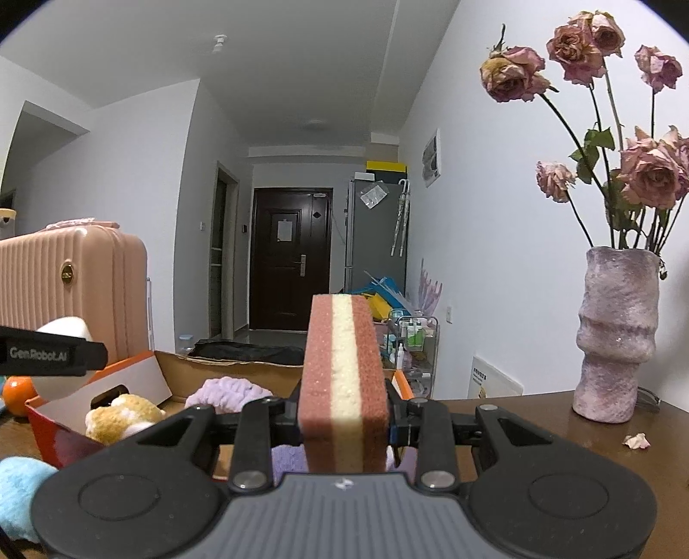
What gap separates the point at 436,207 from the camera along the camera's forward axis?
1.924 m

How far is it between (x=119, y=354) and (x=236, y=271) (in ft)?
12.348

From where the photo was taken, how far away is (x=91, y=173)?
2.168 m

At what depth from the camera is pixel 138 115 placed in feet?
6.989

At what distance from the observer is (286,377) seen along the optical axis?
0.365 metres

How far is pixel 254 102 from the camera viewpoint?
2.741 m

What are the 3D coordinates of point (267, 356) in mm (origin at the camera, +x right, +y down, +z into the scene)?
(-274, 160, 1097)

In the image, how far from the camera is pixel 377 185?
2.737 metres

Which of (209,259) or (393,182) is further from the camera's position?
(209,259)

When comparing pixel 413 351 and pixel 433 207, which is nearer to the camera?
pixel 413 351

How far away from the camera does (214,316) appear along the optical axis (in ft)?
11.504

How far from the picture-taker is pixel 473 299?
1.360 m

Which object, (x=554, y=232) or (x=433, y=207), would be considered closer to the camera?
(x=554, y=232)

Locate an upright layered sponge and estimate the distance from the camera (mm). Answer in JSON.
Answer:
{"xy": [342, 387], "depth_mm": 106}

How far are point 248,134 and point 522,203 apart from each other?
3.794 metres

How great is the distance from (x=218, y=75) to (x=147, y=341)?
288.5 cm

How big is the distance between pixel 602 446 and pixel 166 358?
1.828ft

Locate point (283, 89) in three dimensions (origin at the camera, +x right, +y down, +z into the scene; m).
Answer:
(-0.600, -2.138, 2.513)
